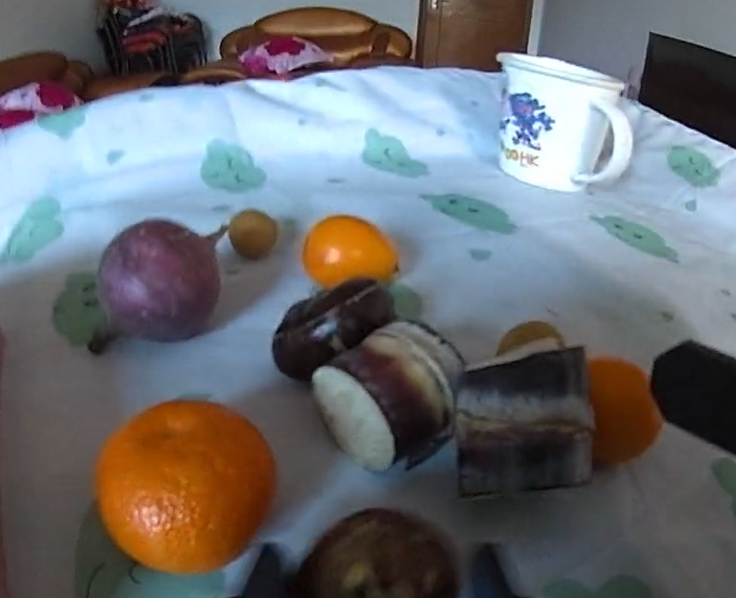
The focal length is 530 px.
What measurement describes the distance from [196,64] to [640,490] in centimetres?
424.3

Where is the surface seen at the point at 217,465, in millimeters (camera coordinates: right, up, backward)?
(-34, -36, -111)

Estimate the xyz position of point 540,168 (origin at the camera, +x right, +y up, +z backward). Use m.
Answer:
(0.127, 0.103, -0.375)

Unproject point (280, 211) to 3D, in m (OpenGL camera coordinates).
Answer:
(-0.051, 0.053, -0.306)

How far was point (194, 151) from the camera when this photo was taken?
36.4 centimetres

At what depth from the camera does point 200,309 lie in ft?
0.622

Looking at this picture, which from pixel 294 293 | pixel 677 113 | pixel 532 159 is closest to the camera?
pixel 294 293

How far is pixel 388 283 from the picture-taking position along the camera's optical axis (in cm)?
23.5

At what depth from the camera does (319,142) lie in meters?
0.392

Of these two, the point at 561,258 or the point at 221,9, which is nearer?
the point at 561,258

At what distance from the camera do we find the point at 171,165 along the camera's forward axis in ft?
1.163

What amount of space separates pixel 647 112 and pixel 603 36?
282.2 cm

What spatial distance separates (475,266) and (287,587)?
0.193 metres

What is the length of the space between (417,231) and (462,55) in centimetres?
422.0

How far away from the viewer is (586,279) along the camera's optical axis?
25.9 cm

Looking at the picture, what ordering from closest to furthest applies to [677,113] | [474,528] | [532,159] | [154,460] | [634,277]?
[154,460] → [474,528] → [634,277] → [532,159] → [677,113]

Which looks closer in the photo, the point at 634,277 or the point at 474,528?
the point at 474,528

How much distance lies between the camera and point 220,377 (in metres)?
0.184

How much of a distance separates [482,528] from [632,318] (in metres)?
0.149

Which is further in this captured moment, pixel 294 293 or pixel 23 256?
pixel 23 256

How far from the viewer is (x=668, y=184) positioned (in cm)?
38.6

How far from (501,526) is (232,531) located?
7.5 centimetres

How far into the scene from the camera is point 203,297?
190 millimetres
